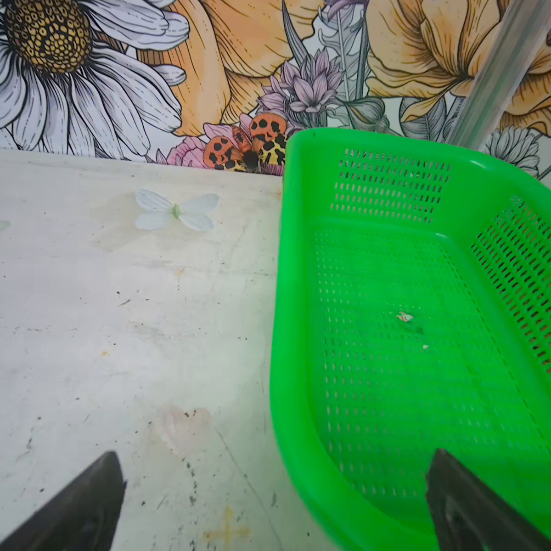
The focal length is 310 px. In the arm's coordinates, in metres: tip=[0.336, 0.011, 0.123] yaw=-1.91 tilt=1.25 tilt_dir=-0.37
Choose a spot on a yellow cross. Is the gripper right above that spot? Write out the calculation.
Yellow cross: at (233, 532)
Spot straight below the gripper: (250, 538)
Gap right in the image ≈ -0.010 m
Gap up in the image ≈ 0.003 m
Image right, in the arm's axes = (cos(yaw), sin(yaw)) = (cos(-1.91), sin(-1.91)) = (-0.333, -0.943)
Image up, in the arm's axes = (-sin(yaw), cos(yaw)) = (0.943, -0.333)
Move = gap right · image right + gap up · image up = -0.010 · (-0.333, -0.943) + 0.003 · (0.943, -0.333) = (0.006, 0.008) m
New position = tip + move = (0.336, 0.011) + (0.006, 0.008) = (0.342, 0.019) m
Length of the move = √(0.006² + 0.008²) = 0.010 m
Lined up (within 0.02 m)? 0.010 < 0.02, so yes
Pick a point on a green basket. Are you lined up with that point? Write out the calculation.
Green basket: at (548, 370)
Spot straight below the gripper: (250, 538)
Gap right in the image ≈ 0.241 m
Gap up in the image ≈ 0.105 m
Image right, in the arm's axes = (cos(yaw), sin(yaw)) = (cos(-1.91), sin(-1.91)) = (-0.333, -0.943)
Image up, in the arm's axes = (-sin(yaw), cos(yaw)) = (0.943, -0.333)
Move = gap right · image right + gap up · image up = 0.241 · (-0.333, -0.943) + 0.105 · (0.943, -0.333) = (0.019, -0.262) m
New position = tip + move = (0.336, 0.011) + (0.019, -0.262) = (0.355, -0.251) m
Length of the move = √(0.019² + (-0.262)²) = 0.263 m
Lined up (within 0.02 m)? 0.263 ≥ 0.02, so no
